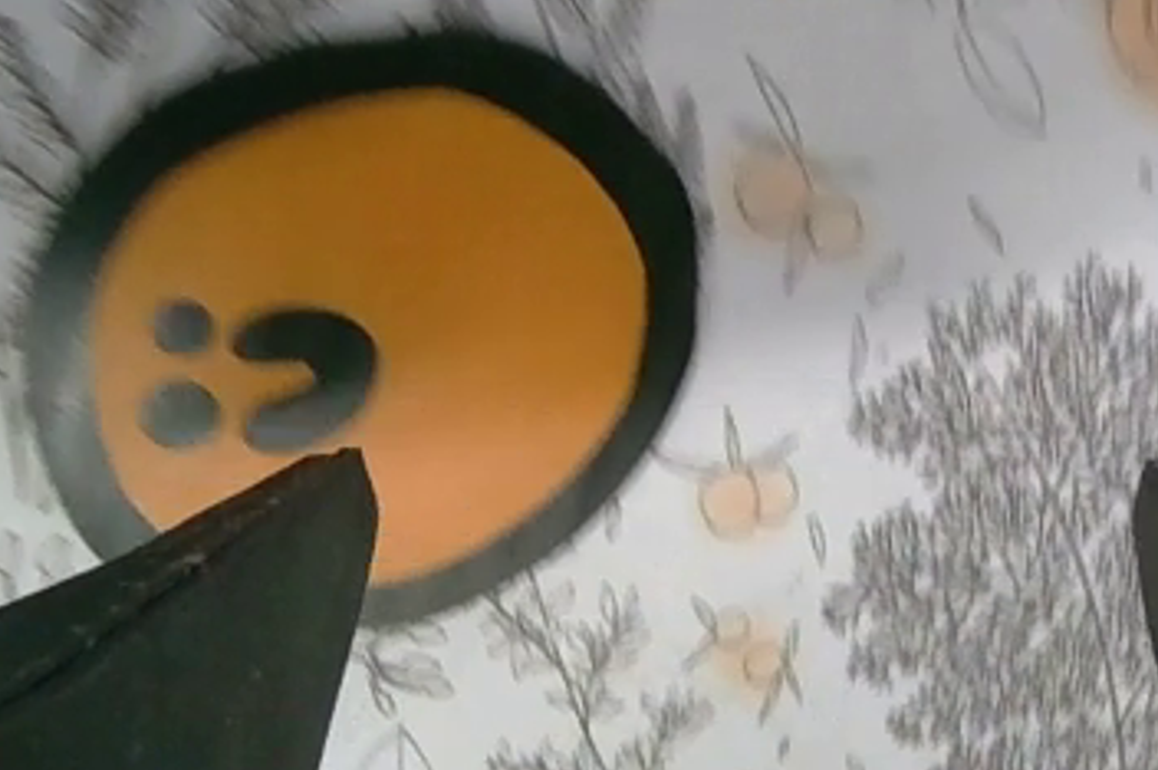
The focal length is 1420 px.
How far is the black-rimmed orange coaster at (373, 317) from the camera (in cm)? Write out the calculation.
Physical span ≈ 8.4 cm
Edges: (52, 224), (674, 397)
Apparent span = √((674 - 52)² + (397 - 224)²) = 646 px
Distance from the camera = focal length · physical span / apparent span = 1420 · 8.4 / 646 = 18.5 cm
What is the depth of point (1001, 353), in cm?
21.7
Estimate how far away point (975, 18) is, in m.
0.198
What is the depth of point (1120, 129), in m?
0.209
